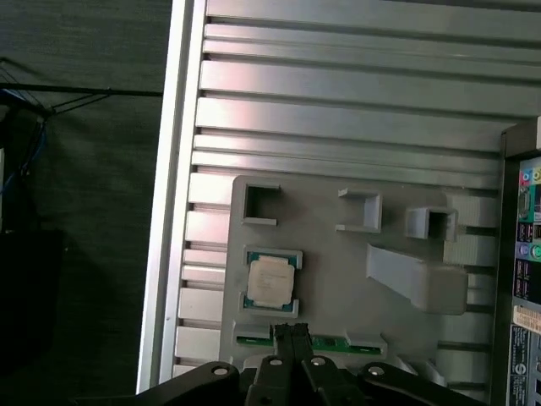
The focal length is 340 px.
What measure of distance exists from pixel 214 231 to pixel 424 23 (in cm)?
31.0

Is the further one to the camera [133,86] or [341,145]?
[133,86]

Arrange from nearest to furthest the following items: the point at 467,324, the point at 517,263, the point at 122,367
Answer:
the point at 517,263, the point at 467,324, the point at 122,367

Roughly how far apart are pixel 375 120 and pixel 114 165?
108.6cm

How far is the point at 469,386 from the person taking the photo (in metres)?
0.337

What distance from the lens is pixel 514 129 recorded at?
0.317 m

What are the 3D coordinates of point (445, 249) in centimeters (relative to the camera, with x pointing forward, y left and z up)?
(34.3, -18.2, -4.4)

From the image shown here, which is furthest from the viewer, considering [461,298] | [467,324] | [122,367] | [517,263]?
[122,367]

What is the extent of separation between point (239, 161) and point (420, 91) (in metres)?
0.202

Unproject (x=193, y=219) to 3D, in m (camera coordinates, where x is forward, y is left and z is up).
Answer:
(0.348, 0.078, -0.014)

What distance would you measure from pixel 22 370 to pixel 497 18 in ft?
5.240

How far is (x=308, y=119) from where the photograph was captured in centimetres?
34.8

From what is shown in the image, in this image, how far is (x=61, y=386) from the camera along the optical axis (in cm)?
117.9

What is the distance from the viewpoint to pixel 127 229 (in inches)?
46.79

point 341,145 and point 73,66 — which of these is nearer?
point 341,145

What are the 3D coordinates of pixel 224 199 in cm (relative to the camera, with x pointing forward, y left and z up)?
(34.8, 4.6, 0.8)

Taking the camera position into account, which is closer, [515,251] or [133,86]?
[515,251]

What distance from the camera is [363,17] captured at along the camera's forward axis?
350 mm

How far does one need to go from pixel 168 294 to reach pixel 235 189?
0.421ft

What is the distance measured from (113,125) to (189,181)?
3.345 feet

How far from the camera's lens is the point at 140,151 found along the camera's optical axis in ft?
3.940

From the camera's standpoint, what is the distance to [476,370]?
337mm

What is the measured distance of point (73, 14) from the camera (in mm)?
1230
